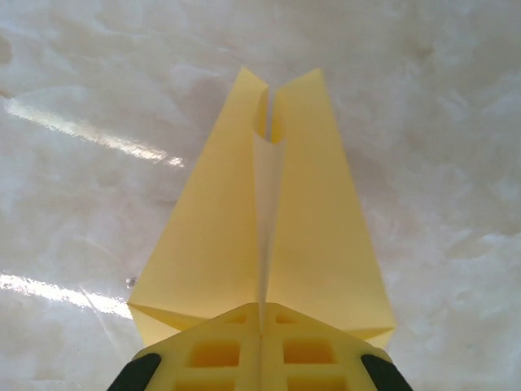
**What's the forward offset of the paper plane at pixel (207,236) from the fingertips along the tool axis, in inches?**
2.6in.

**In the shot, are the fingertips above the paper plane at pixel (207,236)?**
No.

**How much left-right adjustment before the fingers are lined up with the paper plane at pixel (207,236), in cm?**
Left by 2.6cm.

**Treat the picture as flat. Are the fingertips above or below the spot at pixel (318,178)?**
Below.

